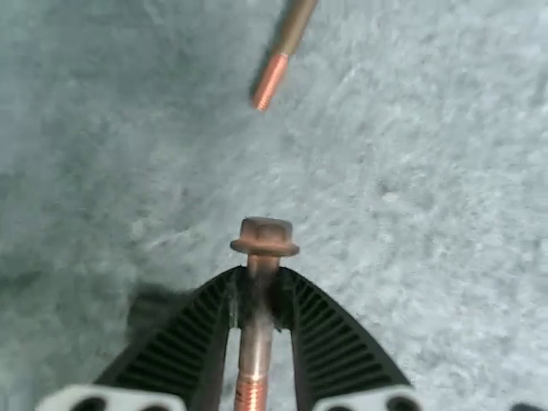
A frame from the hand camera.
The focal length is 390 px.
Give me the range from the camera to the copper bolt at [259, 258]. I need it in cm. ~11.7 centimeters
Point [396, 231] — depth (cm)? ~20.0 centimeters
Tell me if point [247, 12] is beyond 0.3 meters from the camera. no
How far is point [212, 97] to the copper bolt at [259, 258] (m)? ~0.105 meters
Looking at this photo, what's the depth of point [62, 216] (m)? ~0.195 meters
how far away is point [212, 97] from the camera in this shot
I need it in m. ~0.191 meters
